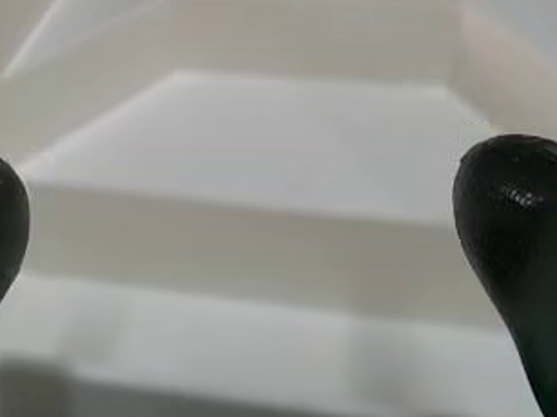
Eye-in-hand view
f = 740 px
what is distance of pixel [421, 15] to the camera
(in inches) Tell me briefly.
About 9.7 inches from the camera.
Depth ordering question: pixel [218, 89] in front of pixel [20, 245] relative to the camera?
No.
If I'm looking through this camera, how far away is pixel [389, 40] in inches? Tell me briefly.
9.7 inches, roughly.
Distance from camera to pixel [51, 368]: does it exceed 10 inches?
No.
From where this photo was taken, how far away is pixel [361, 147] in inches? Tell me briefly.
8.6 inches, roughly.
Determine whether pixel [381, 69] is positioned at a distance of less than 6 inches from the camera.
No.
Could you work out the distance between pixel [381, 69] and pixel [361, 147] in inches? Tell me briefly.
approx 1.6 inches
